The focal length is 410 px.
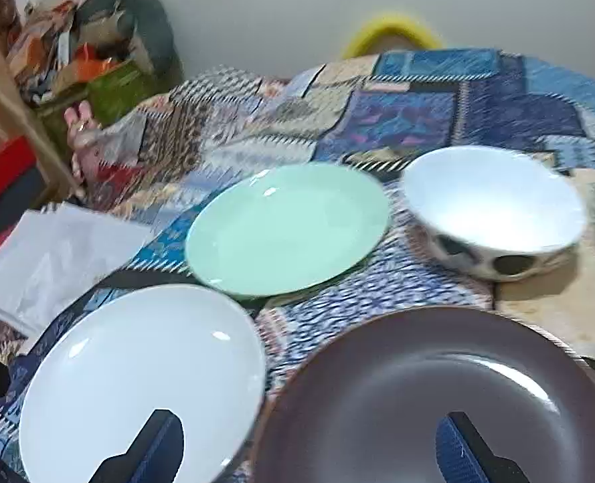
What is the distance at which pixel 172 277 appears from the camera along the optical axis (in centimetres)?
35.6

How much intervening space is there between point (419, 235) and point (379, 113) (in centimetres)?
44.7

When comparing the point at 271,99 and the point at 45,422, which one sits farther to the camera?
the point at 271,99

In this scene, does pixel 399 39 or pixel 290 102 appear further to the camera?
pixel 399 39

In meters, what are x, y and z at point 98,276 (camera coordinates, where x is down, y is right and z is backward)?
(0.047, -0.330, -0.629)

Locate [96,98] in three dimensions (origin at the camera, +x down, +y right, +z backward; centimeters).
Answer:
(-57.3, -75.3, -138.5)

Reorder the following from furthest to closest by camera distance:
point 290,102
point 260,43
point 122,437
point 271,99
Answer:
point 260,43 > point 271,99 > point 290,102 > point 122,437

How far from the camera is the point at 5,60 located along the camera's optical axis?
135.3 cm

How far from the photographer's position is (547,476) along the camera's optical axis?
0.148 meters

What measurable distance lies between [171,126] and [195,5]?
2.876 ft

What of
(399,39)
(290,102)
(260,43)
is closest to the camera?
(290,102)

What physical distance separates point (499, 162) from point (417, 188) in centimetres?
8.9

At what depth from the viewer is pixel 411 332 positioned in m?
0.230

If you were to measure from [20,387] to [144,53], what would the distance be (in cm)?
154.9

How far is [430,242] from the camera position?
0.932ft

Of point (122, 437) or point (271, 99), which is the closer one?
point (122, 437)

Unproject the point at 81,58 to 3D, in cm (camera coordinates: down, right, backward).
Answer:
(-79.3, -87.3, -142.3)

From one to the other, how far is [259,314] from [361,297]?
79mm

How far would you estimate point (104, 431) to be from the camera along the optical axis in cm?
23.5

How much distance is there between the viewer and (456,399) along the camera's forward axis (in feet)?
0.653

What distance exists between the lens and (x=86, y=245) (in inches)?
27.00

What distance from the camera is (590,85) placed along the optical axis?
1.984 ft

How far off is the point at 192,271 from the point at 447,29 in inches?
55.59
